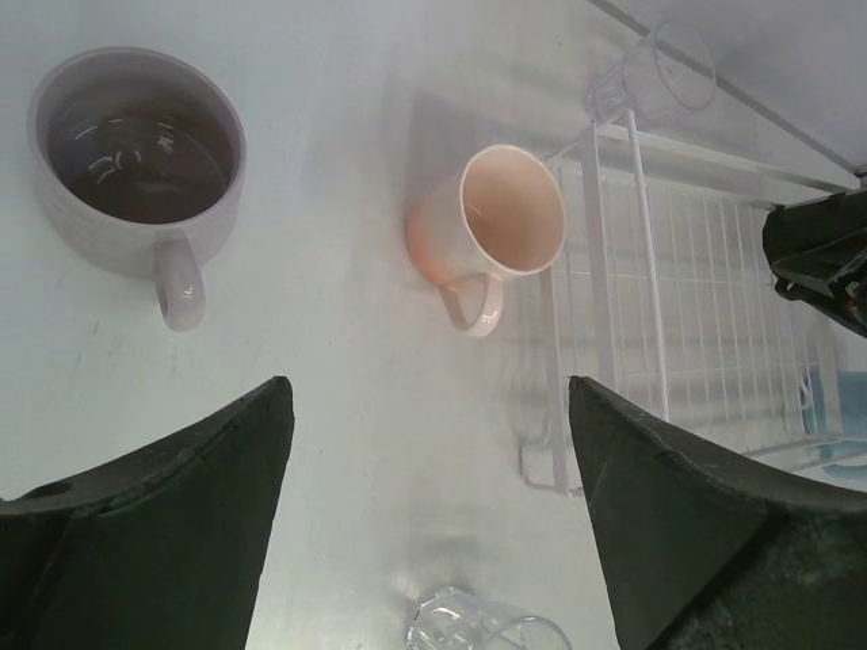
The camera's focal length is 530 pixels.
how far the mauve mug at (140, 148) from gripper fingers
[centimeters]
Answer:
About 26.7cm
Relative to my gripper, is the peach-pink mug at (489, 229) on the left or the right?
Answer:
Right
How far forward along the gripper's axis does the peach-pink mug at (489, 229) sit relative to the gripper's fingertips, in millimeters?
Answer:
About 260mm
